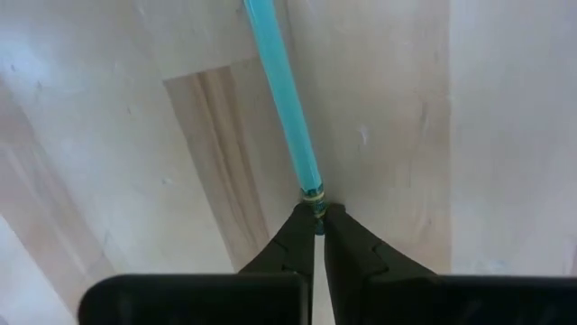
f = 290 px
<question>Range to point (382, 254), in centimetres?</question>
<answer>Approx. 6.8 centimetres</answer>
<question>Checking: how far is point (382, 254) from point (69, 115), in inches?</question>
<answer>Approx. 4.1 inches</answer>
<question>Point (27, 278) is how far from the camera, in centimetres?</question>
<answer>Approx. 12.8 centimetres</answer>
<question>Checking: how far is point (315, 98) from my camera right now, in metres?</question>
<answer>Approx. 0.086 metres</answer>
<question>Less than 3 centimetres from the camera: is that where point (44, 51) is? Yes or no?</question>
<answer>No</answer>
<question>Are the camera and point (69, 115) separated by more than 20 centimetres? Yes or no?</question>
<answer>No</answer>
